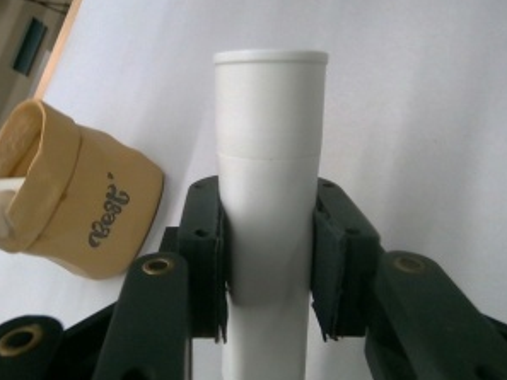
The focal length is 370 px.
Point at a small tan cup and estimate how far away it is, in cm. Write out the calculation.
Pixel: (82, 208)
Opposite edges: (36, 255), (98, 131)
Span in the image = √((98 − 36)² + (255 − 131)²) = 139 px
Real span ≈ 6.9 cm
Depth = focal length × real span / span in the image = 370 × 6.9 / 139 = 18.4 cm
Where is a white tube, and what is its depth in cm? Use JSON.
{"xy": [270, 80], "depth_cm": 6.9}
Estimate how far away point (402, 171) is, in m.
0.14
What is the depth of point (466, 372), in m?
0.05
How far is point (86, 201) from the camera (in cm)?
18.2
